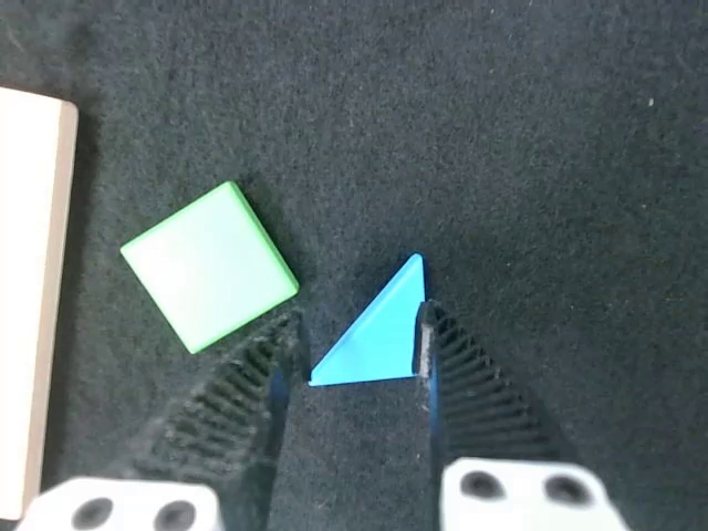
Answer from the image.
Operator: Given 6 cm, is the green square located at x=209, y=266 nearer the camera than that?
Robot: no
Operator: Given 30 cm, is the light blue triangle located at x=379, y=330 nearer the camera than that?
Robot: yes
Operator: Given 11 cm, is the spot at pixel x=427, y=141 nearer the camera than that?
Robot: no
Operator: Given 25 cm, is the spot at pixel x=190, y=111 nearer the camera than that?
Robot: yes
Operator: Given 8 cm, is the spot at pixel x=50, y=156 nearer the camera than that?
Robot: no
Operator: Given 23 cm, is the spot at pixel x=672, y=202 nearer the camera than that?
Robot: yes
